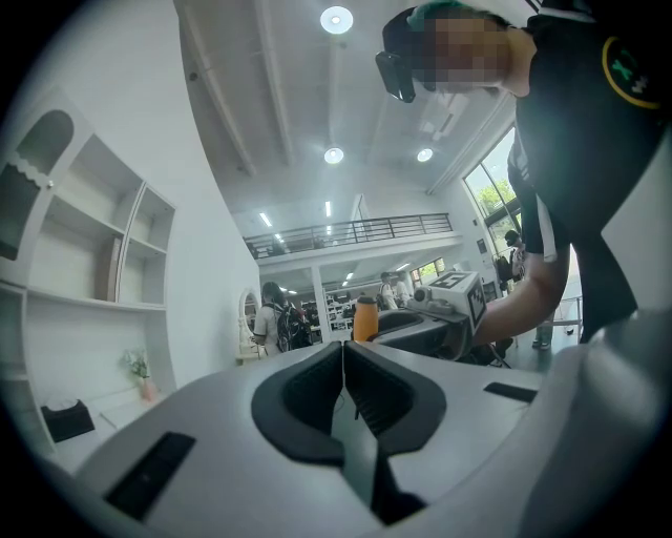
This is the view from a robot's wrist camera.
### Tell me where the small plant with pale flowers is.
It is in a pinkish vase on the white surface below the shelves on the left.

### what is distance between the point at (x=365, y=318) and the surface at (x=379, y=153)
683 centimeters

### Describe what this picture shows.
A fisheye view past a gripper's black jaws shows a person in dark clothes and a cap leaning in while holding another device, in a bright, high-ceilinged room with white shelves, a railed upper level and other people in the background.

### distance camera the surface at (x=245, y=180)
500 centimeters

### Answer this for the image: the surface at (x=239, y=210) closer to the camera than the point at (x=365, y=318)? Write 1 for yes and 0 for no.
0

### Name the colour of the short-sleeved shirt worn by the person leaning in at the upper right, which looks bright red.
It's black, not bright red.

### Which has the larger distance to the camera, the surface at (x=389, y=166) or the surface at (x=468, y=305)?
The surface at (x=389, y=166)

